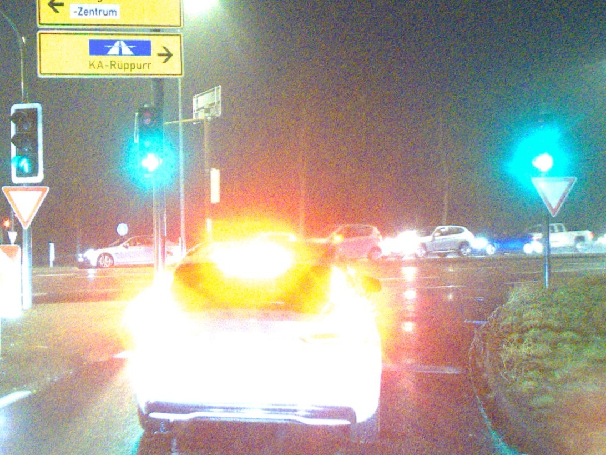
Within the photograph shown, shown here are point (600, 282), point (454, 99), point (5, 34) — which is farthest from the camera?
point (454, 99)

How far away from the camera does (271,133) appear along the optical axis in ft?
169

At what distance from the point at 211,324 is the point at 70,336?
652 centimetres

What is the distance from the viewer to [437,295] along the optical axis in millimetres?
20033

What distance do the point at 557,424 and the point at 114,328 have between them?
24.9 ft

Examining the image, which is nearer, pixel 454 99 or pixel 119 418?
pixel 119 418

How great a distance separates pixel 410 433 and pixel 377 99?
2412 inches

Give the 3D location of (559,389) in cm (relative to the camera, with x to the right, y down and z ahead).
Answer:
(224, 135, 804)

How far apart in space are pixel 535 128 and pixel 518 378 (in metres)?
9.86

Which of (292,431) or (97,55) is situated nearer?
(292,431)

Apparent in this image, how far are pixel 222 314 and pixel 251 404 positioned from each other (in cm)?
59

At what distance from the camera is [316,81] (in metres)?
52.8

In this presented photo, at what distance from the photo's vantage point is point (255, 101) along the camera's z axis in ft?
171

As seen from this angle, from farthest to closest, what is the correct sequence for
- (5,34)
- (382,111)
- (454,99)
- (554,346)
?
1. (382,111)
2. (454,99)
3. (5,34)
4. (554,346)

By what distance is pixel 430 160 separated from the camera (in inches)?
2259

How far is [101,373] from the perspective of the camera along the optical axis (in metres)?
9.62

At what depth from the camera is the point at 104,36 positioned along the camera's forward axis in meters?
15.1

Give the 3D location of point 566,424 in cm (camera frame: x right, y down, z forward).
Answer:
(194, 139, 679)

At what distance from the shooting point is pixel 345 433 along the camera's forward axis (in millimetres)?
6669

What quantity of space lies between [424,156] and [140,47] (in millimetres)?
44413

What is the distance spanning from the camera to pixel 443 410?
7.93 m

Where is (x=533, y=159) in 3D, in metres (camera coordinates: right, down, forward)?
(4.48, -1.26, 17.99)

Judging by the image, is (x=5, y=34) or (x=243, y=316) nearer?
(x=243, y=316)
